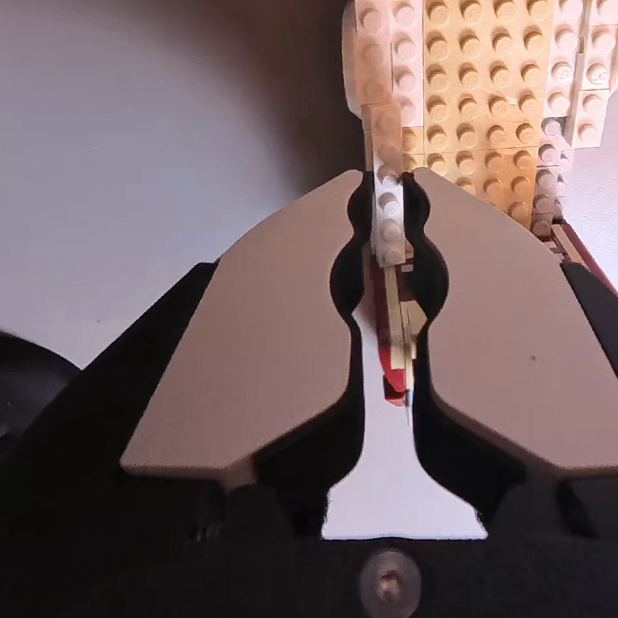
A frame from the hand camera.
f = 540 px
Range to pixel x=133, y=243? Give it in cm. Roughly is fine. 18
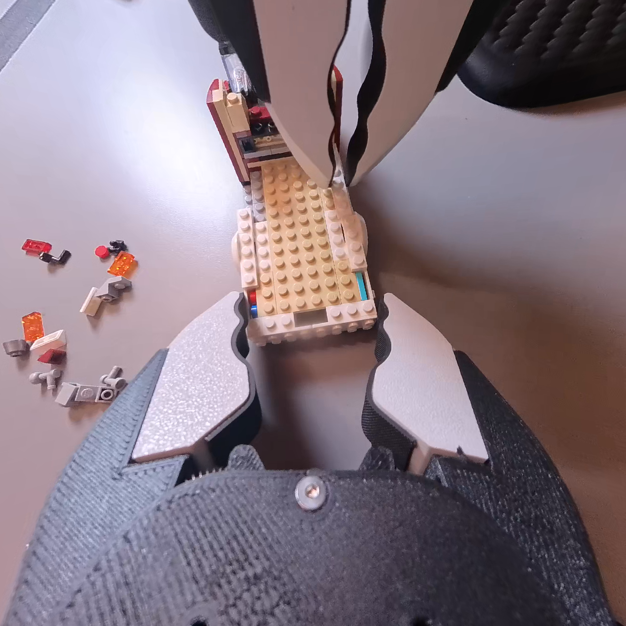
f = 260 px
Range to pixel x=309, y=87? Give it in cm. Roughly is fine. 9
